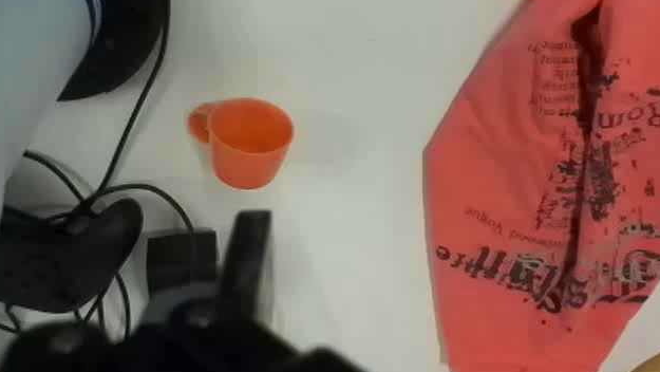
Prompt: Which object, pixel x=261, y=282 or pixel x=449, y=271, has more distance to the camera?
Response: Pixel x=449, y=271.

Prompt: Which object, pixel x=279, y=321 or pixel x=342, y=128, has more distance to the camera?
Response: Pixel x=279, y=321.

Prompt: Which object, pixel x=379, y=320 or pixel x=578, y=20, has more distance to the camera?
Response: Pixel x=379, y=320.

